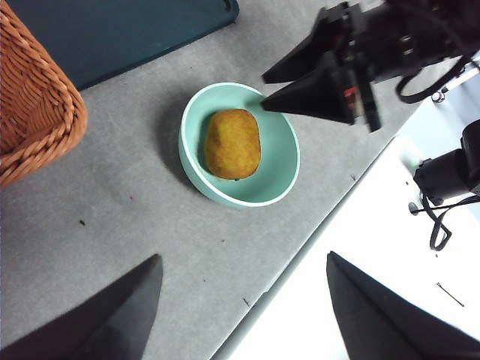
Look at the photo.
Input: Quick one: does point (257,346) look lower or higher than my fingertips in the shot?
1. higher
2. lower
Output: 2.
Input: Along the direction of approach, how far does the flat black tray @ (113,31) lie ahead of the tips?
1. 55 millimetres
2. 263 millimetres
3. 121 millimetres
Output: 2.
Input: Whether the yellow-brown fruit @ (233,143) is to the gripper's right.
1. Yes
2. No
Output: 2.
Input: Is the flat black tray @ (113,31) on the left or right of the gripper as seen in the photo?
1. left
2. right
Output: 1.
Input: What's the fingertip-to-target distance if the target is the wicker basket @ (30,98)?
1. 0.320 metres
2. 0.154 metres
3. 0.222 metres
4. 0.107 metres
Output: 3.
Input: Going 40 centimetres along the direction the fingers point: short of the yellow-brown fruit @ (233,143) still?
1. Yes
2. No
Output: 2.
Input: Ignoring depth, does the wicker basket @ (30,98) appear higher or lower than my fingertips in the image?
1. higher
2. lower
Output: 1.
